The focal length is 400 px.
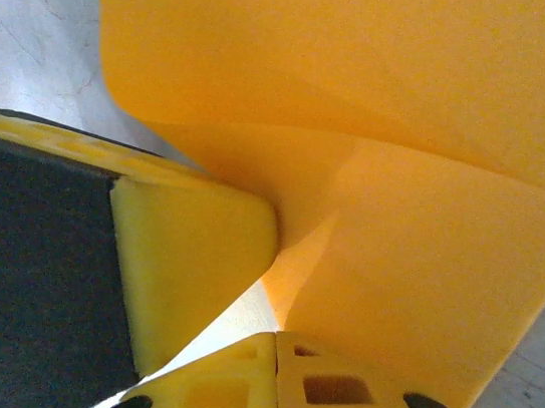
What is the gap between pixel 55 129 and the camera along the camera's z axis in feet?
0.29

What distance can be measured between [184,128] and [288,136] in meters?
0.03

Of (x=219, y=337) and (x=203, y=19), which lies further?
(x=219, y=337)

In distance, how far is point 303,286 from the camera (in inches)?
3.63

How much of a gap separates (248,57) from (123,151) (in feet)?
0.12

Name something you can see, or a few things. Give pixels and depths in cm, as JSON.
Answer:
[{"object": "paper", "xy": [405, 164], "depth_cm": 6.8}]

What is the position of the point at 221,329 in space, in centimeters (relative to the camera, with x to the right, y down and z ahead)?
(-1.6, 3.9, 12.3)

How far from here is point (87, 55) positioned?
12.3cm

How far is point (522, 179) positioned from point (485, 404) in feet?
0.14

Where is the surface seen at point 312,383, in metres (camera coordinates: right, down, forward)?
(0.007, 0.032, 0.071)

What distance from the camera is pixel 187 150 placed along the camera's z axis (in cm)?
10.4

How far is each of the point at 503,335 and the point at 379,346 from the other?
2.5cm

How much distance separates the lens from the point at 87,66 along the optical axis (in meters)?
0.12

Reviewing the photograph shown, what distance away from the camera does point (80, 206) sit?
0.06 m

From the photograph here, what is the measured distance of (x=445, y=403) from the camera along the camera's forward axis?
77 millimetres

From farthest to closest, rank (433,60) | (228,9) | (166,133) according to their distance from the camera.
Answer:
(166,133) > (228,9) > (433,60)

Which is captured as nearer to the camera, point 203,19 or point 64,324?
point 64,324

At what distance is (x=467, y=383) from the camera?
7.3 cm
